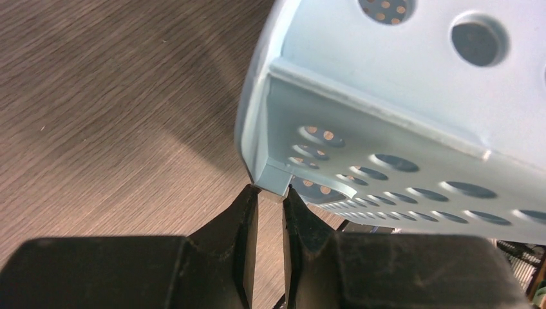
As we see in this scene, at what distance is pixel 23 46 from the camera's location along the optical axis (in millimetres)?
152

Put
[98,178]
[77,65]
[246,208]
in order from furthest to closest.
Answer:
[98,178]
[77,65]
[246,208]

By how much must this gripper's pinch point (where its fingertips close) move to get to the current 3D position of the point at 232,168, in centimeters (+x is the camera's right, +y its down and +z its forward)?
(-3.3, -0.7, 10.1)

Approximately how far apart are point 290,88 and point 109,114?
0.546 feet

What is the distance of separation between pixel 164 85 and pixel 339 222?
0.273 meters

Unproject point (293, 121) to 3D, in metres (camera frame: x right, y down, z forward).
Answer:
(0.006, -0.010, 0.078)

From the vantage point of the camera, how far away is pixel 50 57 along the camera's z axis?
15.9 centimetres

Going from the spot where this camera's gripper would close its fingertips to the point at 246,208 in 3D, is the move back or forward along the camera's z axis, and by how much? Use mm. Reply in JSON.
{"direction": "back", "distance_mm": 45}

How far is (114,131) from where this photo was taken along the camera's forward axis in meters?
0.188

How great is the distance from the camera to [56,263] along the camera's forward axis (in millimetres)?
32

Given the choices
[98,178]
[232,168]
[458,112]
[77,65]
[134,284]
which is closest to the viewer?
[134,284]

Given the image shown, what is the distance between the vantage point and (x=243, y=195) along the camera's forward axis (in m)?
0.123

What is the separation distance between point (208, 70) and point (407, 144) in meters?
0.182

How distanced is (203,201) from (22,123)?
5.15 inches

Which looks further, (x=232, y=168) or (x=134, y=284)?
(x=232, y=168)

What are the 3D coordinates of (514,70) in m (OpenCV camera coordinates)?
(0.052, -0.018, 0.059)

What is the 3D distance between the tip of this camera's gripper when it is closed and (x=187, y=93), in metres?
0.109

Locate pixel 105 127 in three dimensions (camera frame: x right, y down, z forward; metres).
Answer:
(-0.111, -0.019, 0.184)

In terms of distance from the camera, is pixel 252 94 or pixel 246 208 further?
pixel 246 208

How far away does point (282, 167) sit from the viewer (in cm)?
13.4

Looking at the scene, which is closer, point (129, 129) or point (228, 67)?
point (129, 129)

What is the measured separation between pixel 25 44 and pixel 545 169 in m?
0.227

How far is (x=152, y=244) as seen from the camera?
1.32 inches

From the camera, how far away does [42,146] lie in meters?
0.167

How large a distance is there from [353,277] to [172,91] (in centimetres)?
20.1

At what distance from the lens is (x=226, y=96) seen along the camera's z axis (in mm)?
229

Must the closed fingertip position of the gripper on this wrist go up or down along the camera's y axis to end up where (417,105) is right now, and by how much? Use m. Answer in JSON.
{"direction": "up", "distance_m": 0.029}
